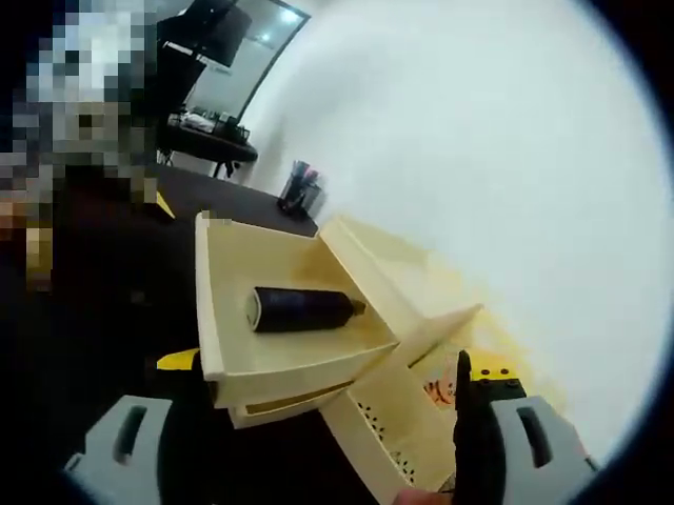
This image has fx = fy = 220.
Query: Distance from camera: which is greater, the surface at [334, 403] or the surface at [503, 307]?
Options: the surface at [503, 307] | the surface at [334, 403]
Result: the surface at [503, 307]
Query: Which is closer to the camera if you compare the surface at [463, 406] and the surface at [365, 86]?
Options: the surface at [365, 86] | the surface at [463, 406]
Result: the surface at [463, 406]
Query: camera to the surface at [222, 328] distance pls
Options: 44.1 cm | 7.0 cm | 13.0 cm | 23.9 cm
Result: 13.0 cm
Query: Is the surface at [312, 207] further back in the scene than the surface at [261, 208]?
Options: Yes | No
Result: Yes
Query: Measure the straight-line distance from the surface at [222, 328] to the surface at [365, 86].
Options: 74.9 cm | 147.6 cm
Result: 74.9 cm
